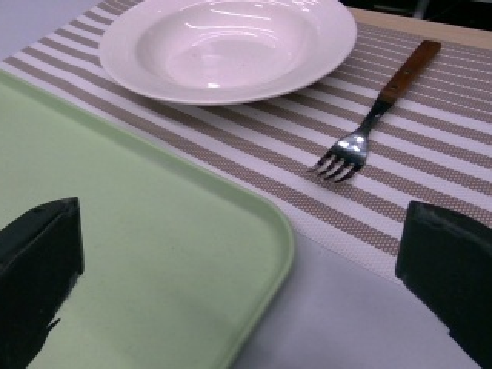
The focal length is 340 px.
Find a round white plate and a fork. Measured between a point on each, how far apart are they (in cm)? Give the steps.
Round white plate: pixel (192, 51), depth: about 31.5 cm
Fork: pixel (343, 160), depth: about 21.8 cm
Difference in the image plane: about 15.0 cm
Depth difference = 31.5 - 21.8 = 9.7 cm
Straight-line distance = sqrt(difference in the image plane^2 + depth difference^2) = sqrt(15.0^2 + 9.7^2) = 17.9 cm
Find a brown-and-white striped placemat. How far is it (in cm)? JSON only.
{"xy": [451, 139], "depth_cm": 22.3}
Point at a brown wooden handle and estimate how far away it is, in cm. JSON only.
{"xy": [392, 91], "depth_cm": 24.1}
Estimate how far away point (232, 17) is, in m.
0.335
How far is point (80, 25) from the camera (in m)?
0.393
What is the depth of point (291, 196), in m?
0.205
